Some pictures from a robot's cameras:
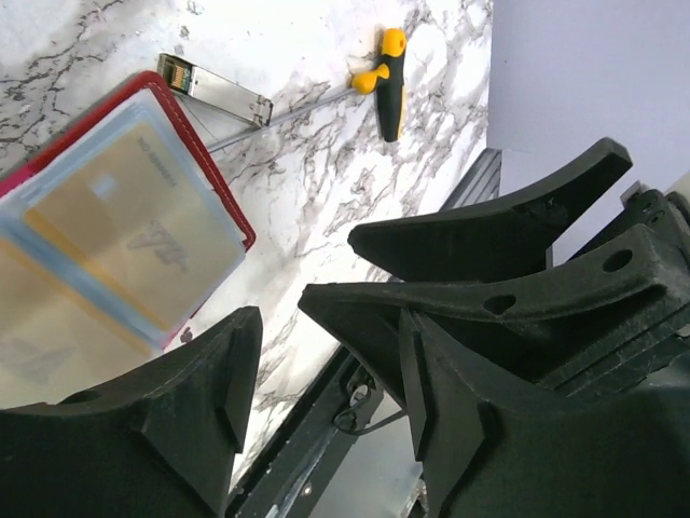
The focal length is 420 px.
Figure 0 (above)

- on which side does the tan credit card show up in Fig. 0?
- Left.
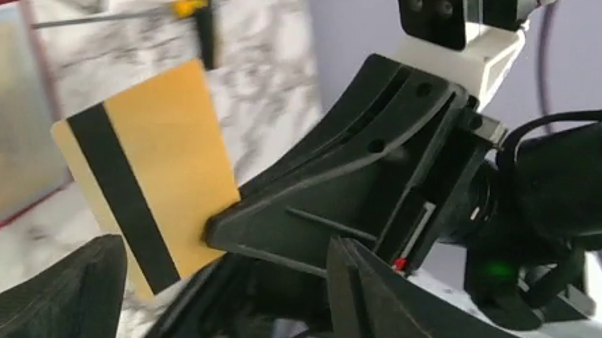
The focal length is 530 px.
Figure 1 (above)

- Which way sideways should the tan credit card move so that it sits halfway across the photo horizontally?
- Right.
